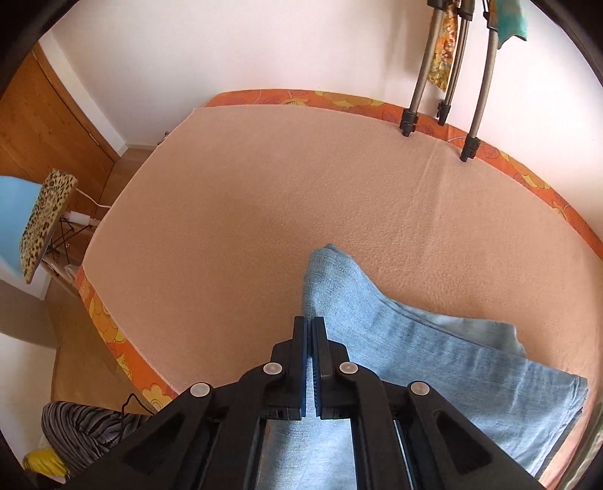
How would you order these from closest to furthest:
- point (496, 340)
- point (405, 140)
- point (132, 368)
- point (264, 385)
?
point (264, 385) < point (496, 340) < point (132, 368) < point (405, 140)

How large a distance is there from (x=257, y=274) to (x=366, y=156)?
0.229 meters

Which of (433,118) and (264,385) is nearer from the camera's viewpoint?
(264,385)

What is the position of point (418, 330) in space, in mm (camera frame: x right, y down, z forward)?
(116, 71, 207)

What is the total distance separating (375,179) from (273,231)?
0.509ft

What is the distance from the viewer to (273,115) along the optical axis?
381 millimetres

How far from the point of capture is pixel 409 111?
0.283 meters

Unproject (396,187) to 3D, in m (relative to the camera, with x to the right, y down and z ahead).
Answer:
(0.126, -0.097, 0.286)

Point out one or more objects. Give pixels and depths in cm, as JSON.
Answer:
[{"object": "peach-covered bed", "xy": [245, 196], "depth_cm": 31.0}]

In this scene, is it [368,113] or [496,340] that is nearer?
[496,340]

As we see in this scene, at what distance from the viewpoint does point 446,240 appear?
249 mm

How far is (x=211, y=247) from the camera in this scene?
286 mm

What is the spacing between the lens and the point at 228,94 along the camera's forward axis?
479 millimetres

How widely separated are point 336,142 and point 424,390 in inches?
13.84

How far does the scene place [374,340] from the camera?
20.5 centimetres

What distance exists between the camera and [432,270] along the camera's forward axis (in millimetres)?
238

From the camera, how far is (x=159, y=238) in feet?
1.031

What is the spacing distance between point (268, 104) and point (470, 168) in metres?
0.412
